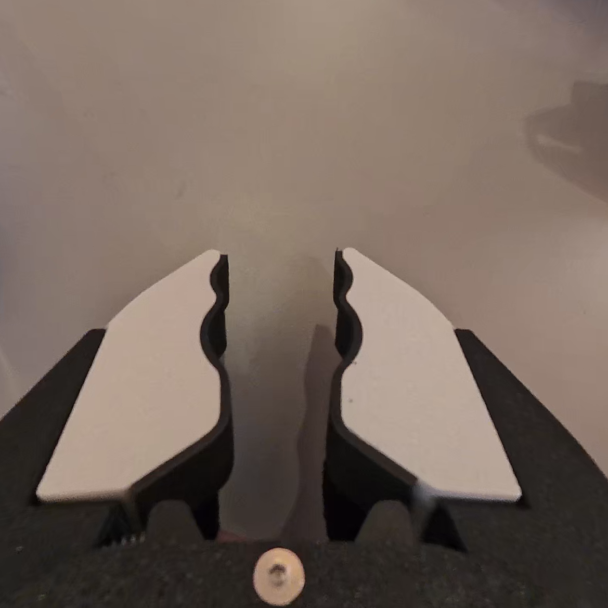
Which is the more faraway one, pixel [411, 319] or pixel [20, 37]? The more distant is pixel [20, 37].
Which is the more faraway one, pixel [371, 251] or pixel [255, 466]? The more distant is pixel [371, 251].
Which is the more faraway one, pixel [301, 375] or pixel [368, 286]? The more distant is pixel [301, 375].
How far back from the lens is pixel [122, 346]? The depth is 87 millimetres.
Taking depth into account, what's the distance between pixel [368, 286] and pixel [122, 346]? About 60 millimetres apart.
